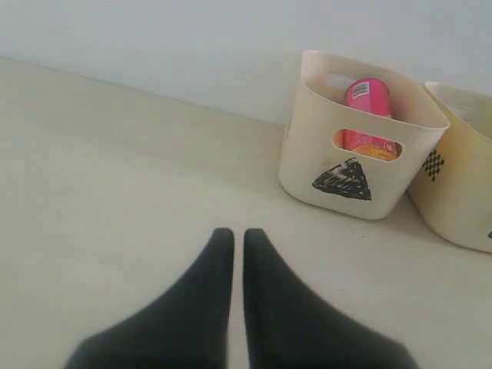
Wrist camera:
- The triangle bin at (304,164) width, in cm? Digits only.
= 16.4
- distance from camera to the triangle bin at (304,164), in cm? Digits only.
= 46.2
